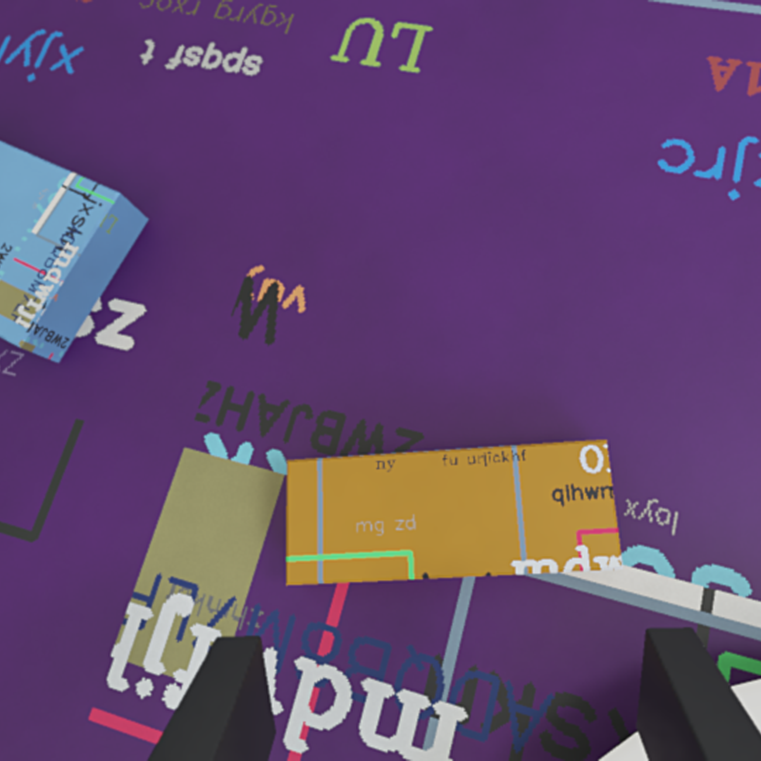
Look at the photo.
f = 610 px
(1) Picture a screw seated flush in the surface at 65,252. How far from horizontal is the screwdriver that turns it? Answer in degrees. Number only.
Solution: 90
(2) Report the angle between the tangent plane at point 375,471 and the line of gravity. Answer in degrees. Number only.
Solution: 90
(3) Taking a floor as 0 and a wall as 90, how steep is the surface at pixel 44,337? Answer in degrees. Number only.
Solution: 90
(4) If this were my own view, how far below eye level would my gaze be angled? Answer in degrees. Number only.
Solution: 72
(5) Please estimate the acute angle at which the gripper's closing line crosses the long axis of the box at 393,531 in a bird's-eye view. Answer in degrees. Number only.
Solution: 2
